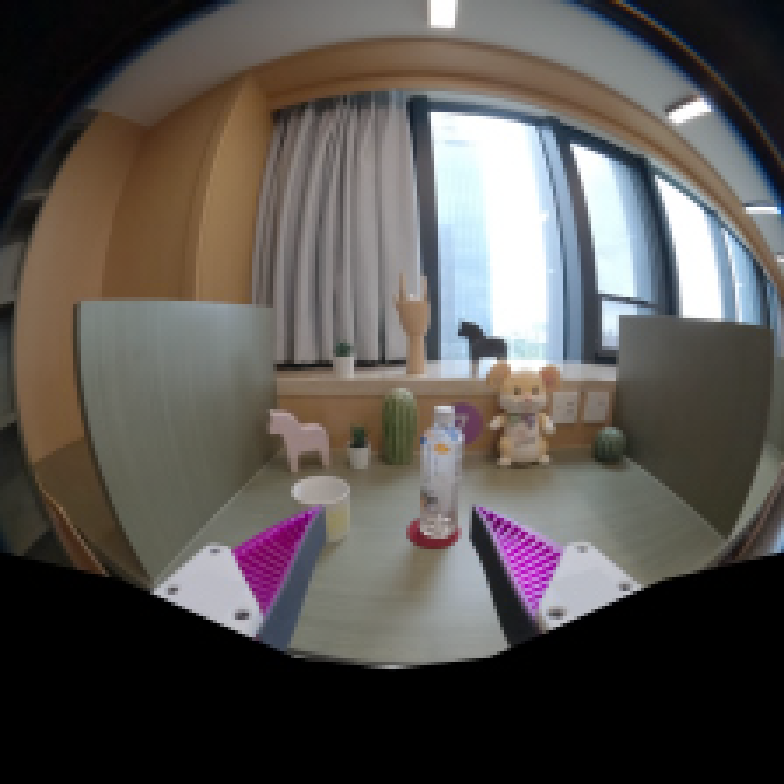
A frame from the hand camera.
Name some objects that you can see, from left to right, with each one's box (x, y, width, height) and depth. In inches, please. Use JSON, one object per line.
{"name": "gray curtain", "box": [252, 91, 168, 273], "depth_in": 38.4}
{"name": "pink horse figurine", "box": [270, 410, 59, 62], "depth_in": 26.9}
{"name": "white mug", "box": [290, 476, 60, 66], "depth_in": 19.8}
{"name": "small potted plant", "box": [332, 340, 22, 38], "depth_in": 31.4}
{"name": "small potted plant", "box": [346, 424, 25, 45], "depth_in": 28.3}
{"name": "green cactus decoration", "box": [382, 388, 34, 78], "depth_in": 28.0}
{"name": "wooden hand model", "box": [396, 273, 34, 101], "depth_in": 32.8}
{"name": "red round coaster", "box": [406, 518, 56, 32], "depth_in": 18.5}
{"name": "clear plastic bottle", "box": [420, 406, 46, 133], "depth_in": 16.5}
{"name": "purple round object", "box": [455, 402, 28, 42], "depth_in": 31.2}
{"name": "black horse figurine", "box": [458, 322, 50, 38], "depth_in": 31.9}
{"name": "mouse plush toy", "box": [486, 360, 74, 106], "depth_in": 27.3}
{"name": "round green cactus", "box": [595, 427, 31, 35], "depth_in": 25.2}

